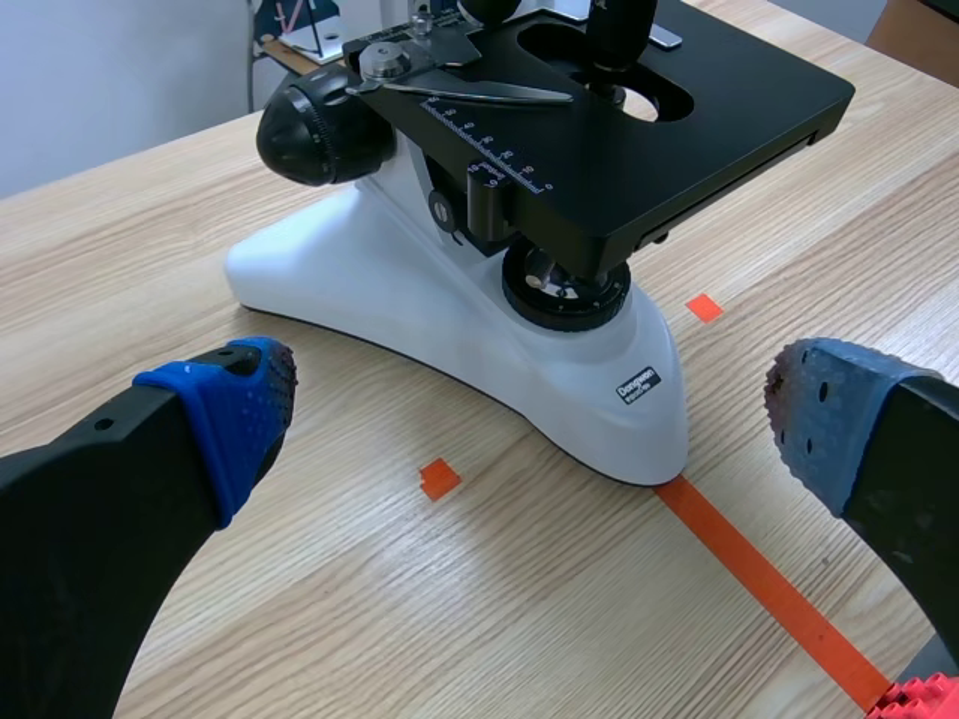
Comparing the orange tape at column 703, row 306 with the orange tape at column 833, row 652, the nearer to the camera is the orange tape at column 833, row 652.
